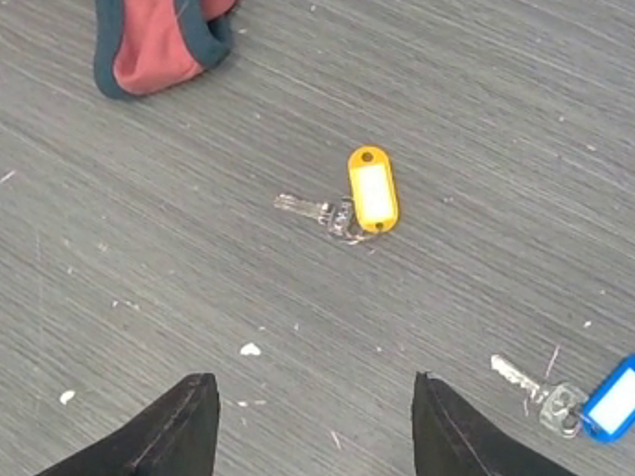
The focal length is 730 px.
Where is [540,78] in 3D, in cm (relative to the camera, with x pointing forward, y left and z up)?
(38.6, -11.7, 8.3)

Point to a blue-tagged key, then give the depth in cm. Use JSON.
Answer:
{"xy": [617, 399], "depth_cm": 33.3}

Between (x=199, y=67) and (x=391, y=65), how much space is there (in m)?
0.104

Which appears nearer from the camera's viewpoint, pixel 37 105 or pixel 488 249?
pixel 488 249

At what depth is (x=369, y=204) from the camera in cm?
37.9

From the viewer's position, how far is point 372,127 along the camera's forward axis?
39.6cm

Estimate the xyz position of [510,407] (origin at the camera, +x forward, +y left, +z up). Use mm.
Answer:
(345, -94, -83)

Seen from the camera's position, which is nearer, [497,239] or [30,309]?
[497,239]

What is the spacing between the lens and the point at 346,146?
0.396 metres

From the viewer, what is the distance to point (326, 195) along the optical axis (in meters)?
0.391

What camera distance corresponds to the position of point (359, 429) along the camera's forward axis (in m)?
0.356

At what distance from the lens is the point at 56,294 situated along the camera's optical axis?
406mm

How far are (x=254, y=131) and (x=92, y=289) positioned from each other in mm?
126

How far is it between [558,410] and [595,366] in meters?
0.028

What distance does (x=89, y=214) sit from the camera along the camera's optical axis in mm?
415

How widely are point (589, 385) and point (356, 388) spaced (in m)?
0.114

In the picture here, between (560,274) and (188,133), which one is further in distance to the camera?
(188,133)

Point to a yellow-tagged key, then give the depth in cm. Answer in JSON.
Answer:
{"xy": [370, 193], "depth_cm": 38.1}

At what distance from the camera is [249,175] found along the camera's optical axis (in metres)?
0.403
